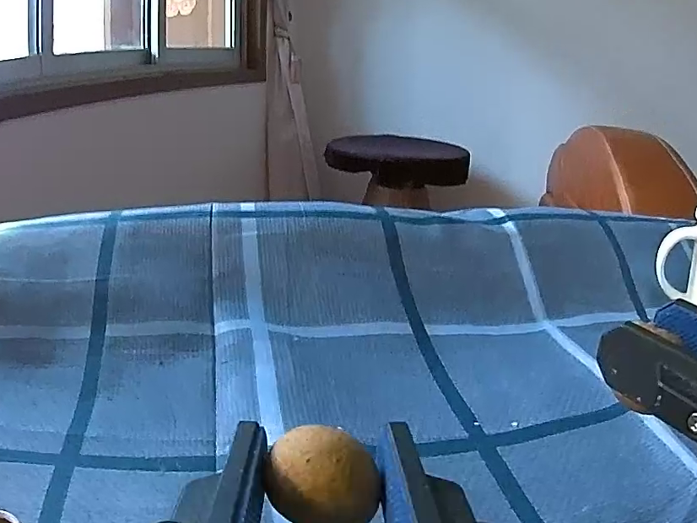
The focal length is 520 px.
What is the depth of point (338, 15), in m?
2.275
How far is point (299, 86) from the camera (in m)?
2.290
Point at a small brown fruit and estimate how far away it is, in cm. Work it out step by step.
Position in the image: (325, 492)
Opposite edges: (273, 445), (375, 516)
Size in the image = √((375 − 273)² + (516 − 445)²) = 124 px
True size ≈ 2.6 cm
Depth = focal length × true size / size in the image = 520 × 2.6 / 124 = 10.9 cm
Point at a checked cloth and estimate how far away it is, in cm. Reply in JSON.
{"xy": [177, 330], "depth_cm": 31.1}
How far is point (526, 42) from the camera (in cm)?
201.9
